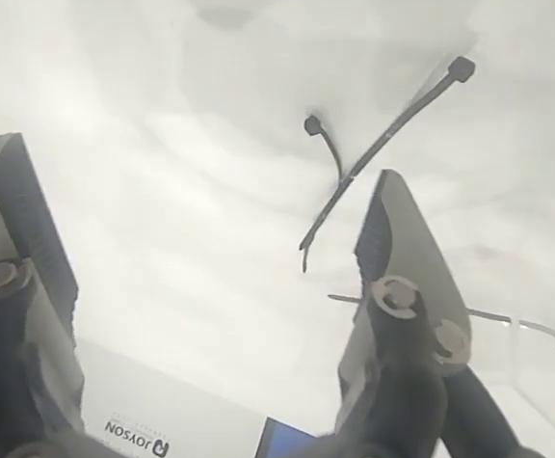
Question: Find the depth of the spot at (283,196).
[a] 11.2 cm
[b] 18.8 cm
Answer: b

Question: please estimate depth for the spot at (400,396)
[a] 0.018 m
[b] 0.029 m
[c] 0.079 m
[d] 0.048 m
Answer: c

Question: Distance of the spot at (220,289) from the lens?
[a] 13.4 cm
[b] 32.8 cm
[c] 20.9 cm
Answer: b

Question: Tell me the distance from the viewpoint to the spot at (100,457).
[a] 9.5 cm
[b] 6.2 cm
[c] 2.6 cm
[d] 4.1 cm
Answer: b

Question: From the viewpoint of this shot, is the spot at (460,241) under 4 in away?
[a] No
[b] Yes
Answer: a

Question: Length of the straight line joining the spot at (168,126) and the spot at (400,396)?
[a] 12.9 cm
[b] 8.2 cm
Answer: a

